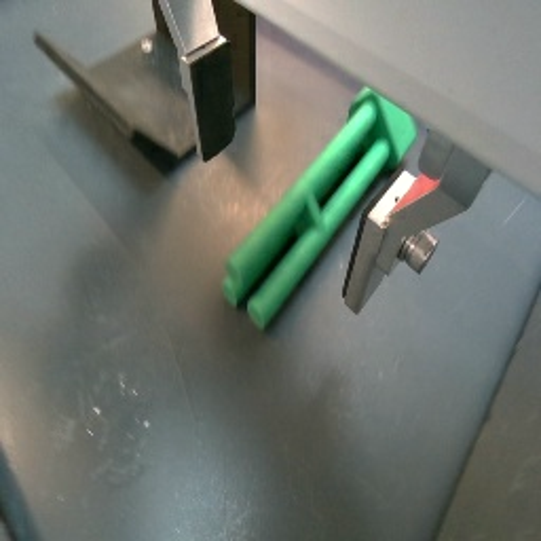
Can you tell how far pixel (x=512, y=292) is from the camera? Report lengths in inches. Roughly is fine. 7in
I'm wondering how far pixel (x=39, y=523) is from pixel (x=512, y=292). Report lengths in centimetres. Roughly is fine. 25cm
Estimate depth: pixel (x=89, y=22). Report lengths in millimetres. 318mm
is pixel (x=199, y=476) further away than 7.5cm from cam Yes
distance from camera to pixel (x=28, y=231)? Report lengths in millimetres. 199mm
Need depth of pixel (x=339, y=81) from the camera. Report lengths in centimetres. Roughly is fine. 28cm
